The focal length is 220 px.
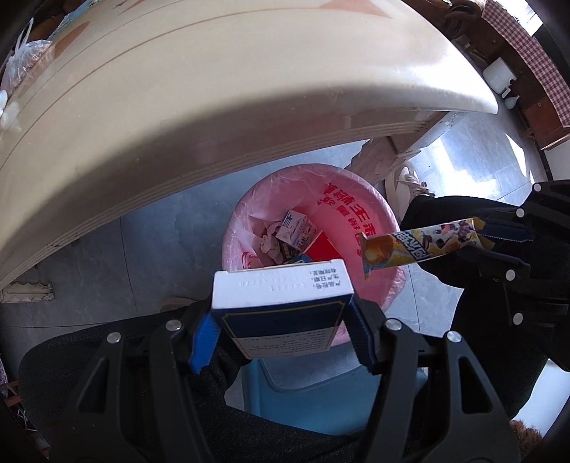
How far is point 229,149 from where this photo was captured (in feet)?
0.485

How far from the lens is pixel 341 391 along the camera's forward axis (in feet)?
0.907

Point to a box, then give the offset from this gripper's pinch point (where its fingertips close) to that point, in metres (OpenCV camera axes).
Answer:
(281,310), offset (-0.001, -0.001, -0.044)

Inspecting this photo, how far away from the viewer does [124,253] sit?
0.513 metres

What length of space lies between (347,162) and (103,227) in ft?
2.576

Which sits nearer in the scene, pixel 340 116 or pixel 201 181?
pixel 340 116

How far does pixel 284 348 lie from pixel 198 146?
0.134 metres

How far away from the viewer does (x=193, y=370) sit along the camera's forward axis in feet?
0.198

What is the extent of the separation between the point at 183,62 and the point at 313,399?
439 millimetres

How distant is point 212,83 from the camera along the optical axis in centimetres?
9.9

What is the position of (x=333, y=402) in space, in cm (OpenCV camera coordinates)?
(7.5, 26.9, 25.5)

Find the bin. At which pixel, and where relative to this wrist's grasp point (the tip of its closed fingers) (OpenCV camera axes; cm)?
(374, 203), offset (13.6, -7.4, 18.2)

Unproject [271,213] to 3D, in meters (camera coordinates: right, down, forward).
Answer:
(-0.025, -0.028, 0.387)

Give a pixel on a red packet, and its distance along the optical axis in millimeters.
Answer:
[322,249], 461 millimeters

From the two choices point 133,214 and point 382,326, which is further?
point 133,214

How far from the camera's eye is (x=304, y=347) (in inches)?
4.90

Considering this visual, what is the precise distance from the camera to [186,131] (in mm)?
102

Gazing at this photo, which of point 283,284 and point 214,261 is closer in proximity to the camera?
point 283,284

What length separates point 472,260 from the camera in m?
0.107

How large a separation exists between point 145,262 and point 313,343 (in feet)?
1.866
